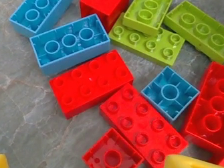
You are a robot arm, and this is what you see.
For alignment with the small upturned red brick at (113, 159), would you move the gripper left or right?
right
Distance the end effector must still advance to draw even with the small upturned red brick at (113, 159)? I need it in centimeters.
7.4
